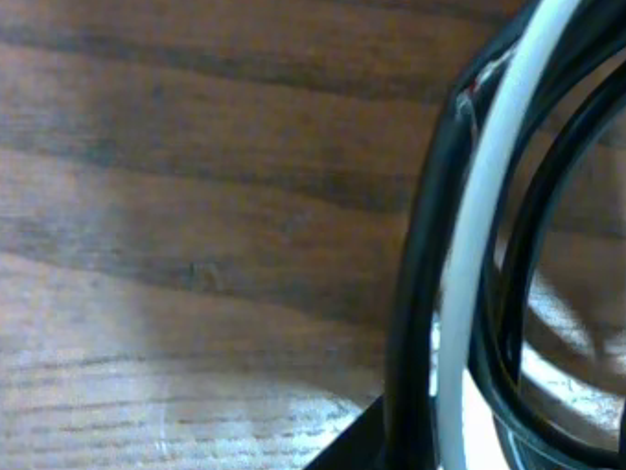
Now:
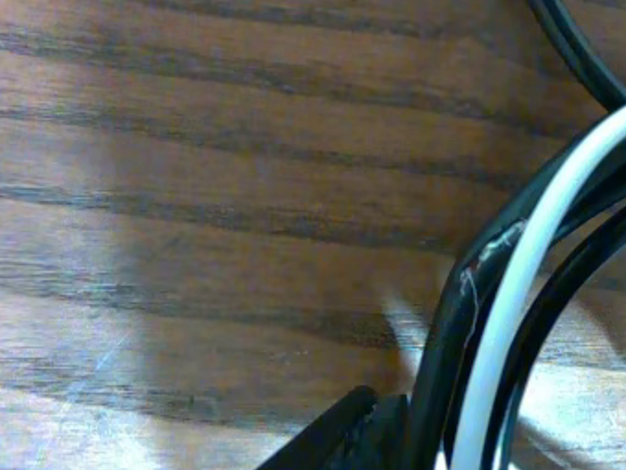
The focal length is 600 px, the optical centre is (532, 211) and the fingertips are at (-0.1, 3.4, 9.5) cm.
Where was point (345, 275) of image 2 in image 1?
[346, 131]
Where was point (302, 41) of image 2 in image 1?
out of view
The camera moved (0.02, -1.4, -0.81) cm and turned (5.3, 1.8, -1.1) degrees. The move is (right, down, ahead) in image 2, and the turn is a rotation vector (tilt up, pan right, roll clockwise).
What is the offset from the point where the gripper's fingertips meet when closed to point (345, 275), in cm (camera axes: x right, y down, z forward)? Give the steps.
Same point in image 1: (346, 131)
Lens distortion: small
Corrected for the turn = (346, 131) rotated by (-5.3, -1.8, 1.1) degrees = (328, 183)
Disparity in y = 183 - 275 = -92 px
Pixels from centre = 183 - 211 = -28 px
Depth = (focal length * move down - pixels from centre * move ahead) / disparity = (600 * (-1.4) - (-28) * (-0.81)) / (-92) = (-840 - 22.68) / (-92) = -862.68 / (-92) = 9.4 cm
Right of the camera = (x - centre x) * depth / focal length = (345 - 532) * 9.4 / 600 = -2.9 cm
Down from the camera = (y - centre y) * depth / focal length = (275 - 211) * 9.4 / 600 = 1.0 cm
From the fingertips = (right, down, depth) - fingertips = (-2.9, 1.0, 9.4) - (-0.1, 3.4, 9.5) = (-2.8, -2.4, -0.1) cm
Between the fingers? no
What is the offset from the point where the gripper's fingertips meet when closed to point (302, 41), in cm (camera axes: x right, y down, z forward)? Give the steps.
Same point in image 1: out of view, so can't triangulate
Depth by eye ≈ 8.4 cm
Right of the camera = (x - centre x) * depth / focal length = (302 - 532) * 8.4 / 600 = -3.2 cm
Down from the camera = (y - centre y) * depth / focal length = (41 - 211) * 8.4 / 600 = -2.4 cm
From the fingertips = (right, down, depth) - fingertips = (-3.2, -2.4, 8.4) - (-0.1, 3.4, 9.5) = (-3.1, -5.8, -1.1) cm
Between the fingers? no
